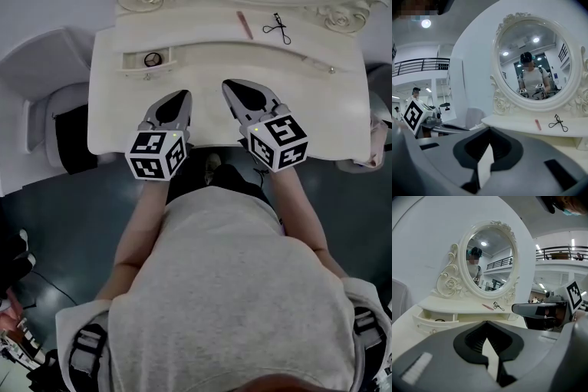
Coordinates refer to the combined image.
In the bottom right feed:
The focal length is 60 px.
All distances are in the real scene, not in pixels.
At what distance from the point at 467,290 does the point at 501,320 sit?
332 millimetres

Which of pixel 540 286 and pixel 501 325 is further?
pixel 540 286

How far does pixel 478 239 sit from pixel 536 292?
5679mm

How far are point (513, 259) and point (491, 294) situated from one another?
1.411 feet

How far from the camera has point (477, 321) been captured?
1.098 ft

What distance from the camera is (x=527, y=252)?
614 millimetres

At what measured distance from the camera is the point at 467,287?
33.7 cm

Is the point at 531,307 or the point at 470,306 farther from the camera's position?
the point at 470,306

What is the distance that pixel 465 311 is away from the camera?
0.246 metres

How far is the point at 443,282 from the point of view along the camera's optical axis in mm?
265

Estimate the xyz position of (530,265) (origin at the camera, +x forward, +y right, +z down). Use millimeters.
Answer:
(714, 610, -414)

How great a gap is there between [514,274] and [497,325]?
1.822 feet

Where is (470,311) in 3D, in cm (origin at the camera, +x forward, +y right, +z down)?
(26.4, -9.1, 8.3)

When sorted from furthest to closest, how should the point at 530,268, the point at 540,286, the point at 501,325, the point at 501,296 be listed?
the point at 540,286 > the point at 530,268 > the point at 501,296 > the point at 501,325

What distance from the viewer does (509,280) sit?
529 mm

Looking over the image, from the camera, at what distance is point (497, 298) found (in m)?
0.471

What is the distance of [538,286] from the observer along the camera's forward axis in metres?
3.726
